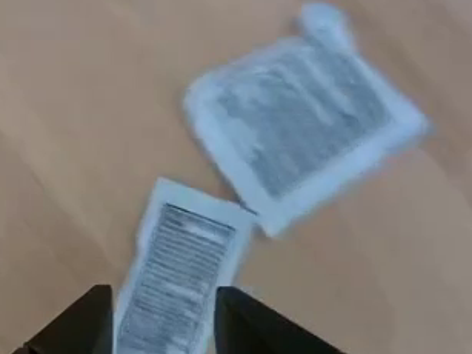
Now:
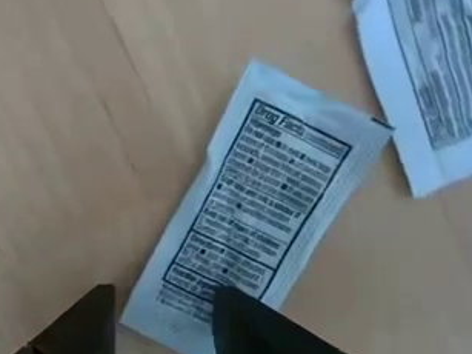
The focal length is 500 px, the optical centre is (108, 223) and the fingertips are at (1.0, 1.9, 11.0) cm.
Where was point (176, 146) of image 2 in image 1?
[98, 248]
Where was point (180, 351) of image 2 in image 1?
out of view
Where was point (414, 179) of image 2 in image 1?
[269, 226]
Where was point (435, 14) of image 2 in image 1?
[243, 111]
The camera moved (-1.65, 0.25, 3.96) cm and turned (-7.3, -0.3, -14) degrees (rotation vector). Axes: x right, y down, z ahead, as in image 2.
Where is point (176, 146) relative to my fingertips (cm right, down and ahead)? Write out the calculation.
In image 1: (98, 248)
Lens distortion: small
Corrected for the turn = (98, 248) rotated by (7.3, 0.3, 14) degrees = (103, 182)
Shift in x = 103 - 176 = -73 px
Pixels from centre = 103 - 108 = -5 px
Depth = (focal length * move right - pixels from centre * move ahead) / shift = (500 * (-1.65) - (-5) * 3.96) / (-73) = (-825 - (-19.8)) / (-73) = -805.2 / (-73) = 11.0 cm
Right of the camera = (x - centre x) * depth / focal length = (176 - 108) * 11.0 / 500 = 1.5 cm
Down from the camera = (y - centre y) * depth / focal length = (146 - 223) * 11.0 / 500 = -1.7 cm
Offset = (right, down, depth) - fingertips = (1.5, -1.7, 11.0) - (1.0, 1.9, 11.0) = (0.5, -3.6, 0.0) cm
Is that point where the fingertips would close? no
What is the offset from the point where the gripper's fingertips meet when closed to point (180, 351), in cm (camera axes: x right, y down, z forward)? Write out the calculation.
In image 1: out of view, so can't triangulate
Estimated depth ~ 10.6 cm
Right of the camera = (x - centre x) * depth / focal length = (180 - 108) * 10.6 / 500 = 1.5 cm
Down from the camera = (y - centre y) * depth / focal length = (351 - 223) * 10.6 / 500 = 2.7 cm
Offset = (right, down, depth) - fingertips = (1.5, 2.7, 10.6) - (1.0, 1.9, 11.0) = (0.5, 0.8, -0.4) cm
Is that point where the fingertips would close? yes
